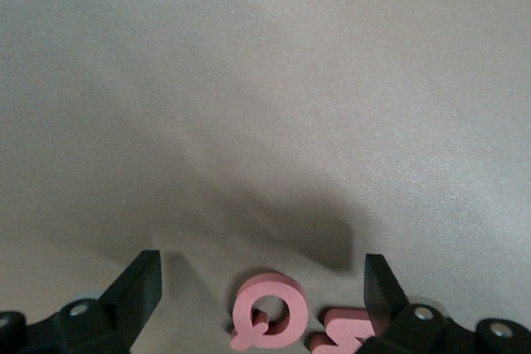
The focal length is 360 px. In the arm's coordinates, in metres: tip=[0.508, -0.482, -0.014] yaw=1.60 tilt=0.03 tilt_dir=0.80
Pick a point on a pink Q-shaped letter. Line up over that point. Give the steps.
Pink Q-shaped letter: pixel (255, 331)
Where the gripper would land: (263, 271)
Offset right in the picture ~ -0.004 m
Offset up in the picture ~ -0.021 m
Picture right, in the arm's axes = (cos(yaw), sin(yaw)) = (cos(1.60), sin(1.60)) = (-0.029, 1.000)
Picture up, in the arm's axes = (-sin(yaw), cos(yaw)) = (-1.000, -0.029)
Move = offset right * picture right + offset up * picture up = -0.004 * (-0.029, 1.000) + (-0.021) * (-1.000, -0.029) = (0.021, -0.003) m
Goal = tip + move = (0.508, -0.482) + (0.021, -0.003) = (0.529, -0.485) m
Length of the move = sqrt(0.021**2 + (-0.003)**2) = 0.021 m
Lined up already (within 0.02 m)? 0.021 >= 0.02, so no
